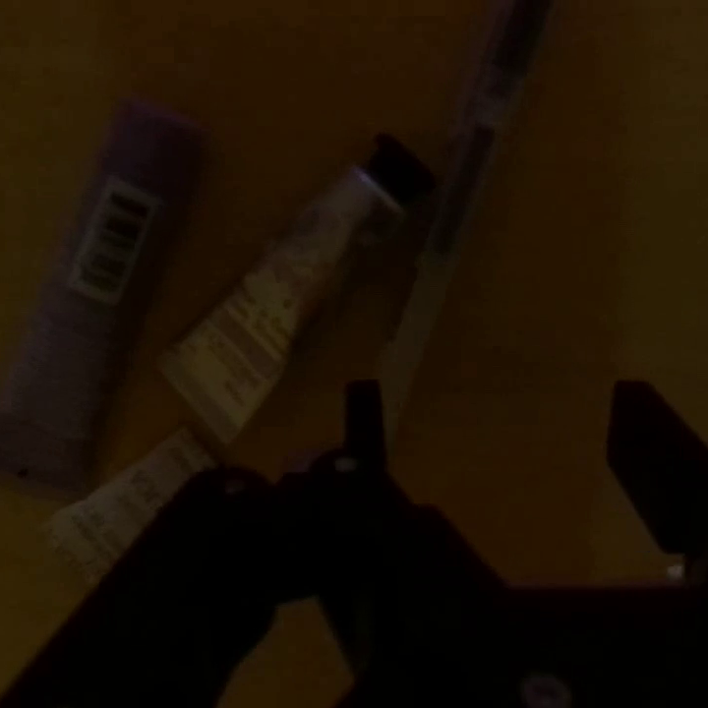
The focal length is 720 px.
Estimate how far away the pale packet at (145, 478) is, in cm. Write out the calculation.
True size ≈ 4.7 cm
Opposite edges: (66, 557), (192, 433)
Size in the image = √((192 − 66)² + (557 − 433)²) = 177 px
Distance = focal length × true size / size in the image = 720 × 4.7 / 177 = 19.1 cm
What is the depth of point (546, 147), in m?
0.172
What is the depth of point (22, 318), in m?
0.171
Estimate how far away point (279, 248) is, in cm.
16.4
